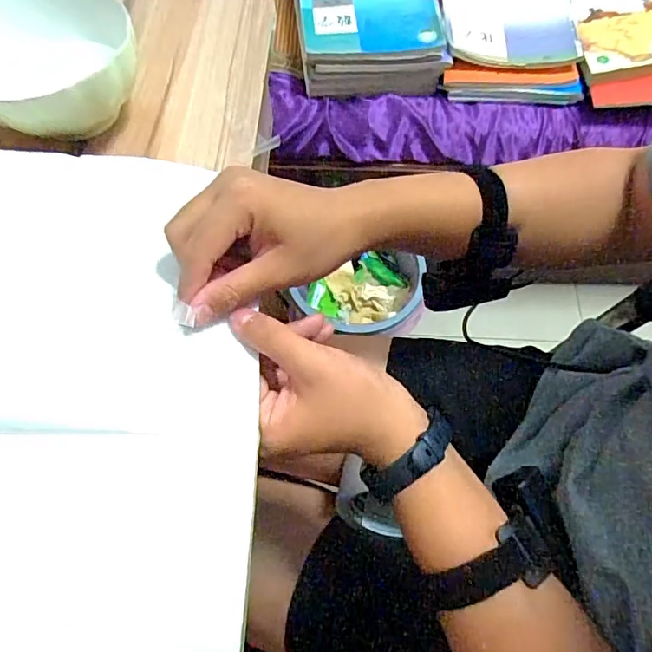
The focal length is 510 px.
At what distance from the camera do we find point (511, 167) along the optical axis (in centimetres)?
38.4

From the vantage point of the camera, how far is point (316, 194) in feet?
1.08

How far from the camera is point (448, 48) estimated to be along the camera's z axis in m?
0.76

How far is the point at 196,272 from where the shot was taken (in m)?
0.30

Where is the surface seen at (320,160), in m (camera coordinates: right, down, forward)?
(-0.006, -0.275, 0.823)

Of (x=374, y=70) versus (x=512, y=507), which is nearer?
(x=512, y=507)

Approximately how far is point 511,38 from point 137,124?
66.9cm

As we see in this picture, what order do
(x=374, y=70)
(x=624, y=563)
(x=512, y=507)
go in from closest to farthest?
1. (x=624, y=563)
2. (x=512, y=507)
3. (x=374, y=70)

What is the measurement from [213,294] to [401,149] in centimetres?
60.6

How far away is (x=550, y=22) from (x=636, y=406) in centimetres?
72.8

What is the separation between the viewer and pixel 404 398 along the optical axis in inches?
12.49

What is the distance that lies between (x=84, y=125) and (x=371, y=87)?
0.56m

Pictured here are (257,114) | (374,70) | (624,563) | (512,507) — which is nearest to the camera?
(624,563)

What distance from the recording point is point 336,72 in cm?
77.2

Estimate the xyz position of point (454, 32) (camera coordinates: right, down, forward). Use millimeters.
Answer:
(215, -488, 803)

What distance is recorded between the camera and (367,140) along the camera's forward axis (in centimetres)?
80.7

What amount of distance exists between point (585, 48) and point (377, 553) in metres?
0.81

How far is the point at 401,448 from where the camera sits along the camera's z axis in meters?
0.30

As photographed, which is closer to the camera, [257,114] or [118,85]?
[118,85]

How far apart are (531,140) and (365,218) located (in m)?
0.62

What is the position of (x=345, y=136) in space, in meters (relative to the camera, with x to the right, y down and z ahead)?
(0.034, -0.306, 0.794)

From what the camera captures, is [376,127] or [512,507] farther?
[376,127]

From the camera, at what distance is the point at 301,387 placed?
0.30 metres
